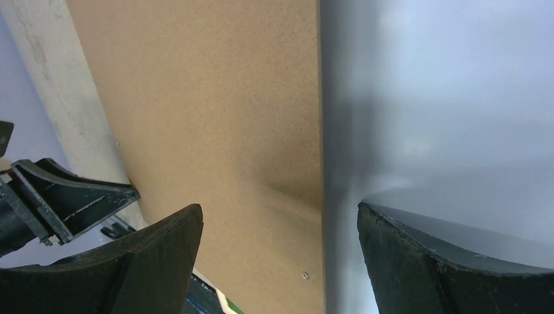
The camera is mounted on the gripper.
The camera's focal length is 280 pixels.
The camera sees the surface at (319, 34) at a depth of 5 inches.
Of the surface at (89, 199) and the surface at (387, 177), the one with the larger depth is the surface at (89, 199).
Relative to the camera, the surface at (53, 122) is deeper than the surface at (391, 301) by 19 inches.
The range from the camera to the surface at (470, 60) is 4 inches.
The z-distance from the camera to the surface at (423, 128) is 5 inches.
